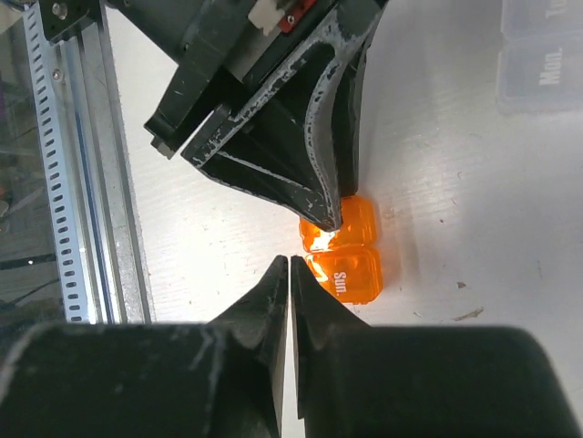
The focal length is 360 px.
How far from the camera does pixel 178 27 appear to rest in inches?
4.39

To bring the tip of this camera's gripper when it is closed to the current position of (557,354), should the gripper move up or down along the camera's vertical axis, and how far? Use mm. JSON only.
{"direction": "down", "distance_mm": 47}

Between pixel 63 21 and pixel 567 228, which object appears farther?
pixel 63 21

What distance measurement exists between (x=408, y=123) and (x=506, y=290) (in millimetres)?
102

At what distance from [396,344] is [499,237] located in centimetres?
17.5

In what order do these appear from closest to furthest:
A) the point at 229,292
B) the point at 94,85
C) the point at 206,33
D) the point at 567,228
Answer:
the point at 206,33, the point at 567,228, the point at 229,292, the point at 94,85

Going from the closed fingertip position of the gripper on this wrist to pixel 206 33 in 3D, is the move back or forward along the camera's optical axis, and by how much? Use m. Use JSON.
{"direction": "back", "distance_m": 0.053}

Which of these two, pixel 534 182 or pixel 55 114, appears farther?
pixel 55 114

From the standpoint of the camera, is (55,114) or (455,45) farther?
(55,114)

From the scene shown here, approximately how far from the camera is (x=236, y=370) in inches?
1.52

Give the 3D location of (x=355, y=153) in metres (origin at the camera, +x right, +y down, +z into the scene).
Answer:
(0.032, -0.034, 0.178)

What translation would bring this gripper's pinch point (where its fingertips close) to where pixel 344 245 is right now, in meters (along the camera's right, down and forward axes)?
(0.030, -0.005, 0.044)

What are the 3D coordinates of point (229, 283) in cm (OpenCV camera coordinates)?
(-4.6, 4.5, 25.6)

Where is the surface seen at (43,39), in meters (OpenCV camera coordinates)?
(-0.248, -0.180, 0.349)

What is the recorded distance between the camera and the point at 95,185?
32.4 cm

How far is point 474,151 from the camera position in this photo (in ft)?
0.602

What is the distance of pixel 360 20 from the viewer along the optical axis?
3.40 inches

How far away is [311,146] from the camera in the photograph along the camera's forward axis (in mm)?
124

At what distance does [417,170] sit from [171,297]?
0.677 feet

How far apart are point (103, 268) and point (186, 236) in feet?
0.357

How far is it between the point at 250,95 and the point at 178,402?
4.22 inches

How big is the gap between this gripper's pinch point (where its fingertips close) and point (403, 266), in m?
0.083

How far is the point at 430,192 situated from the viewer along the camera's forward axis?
0.194 meters

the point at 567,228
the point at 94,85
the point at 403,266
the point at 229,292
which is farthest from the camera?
the point at 94,85

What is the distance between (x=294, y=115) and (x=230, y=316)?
2.98 inches

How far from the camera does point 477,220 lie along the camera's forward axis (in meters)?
0.184

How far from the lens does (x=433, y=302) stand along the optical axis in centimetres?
19.5
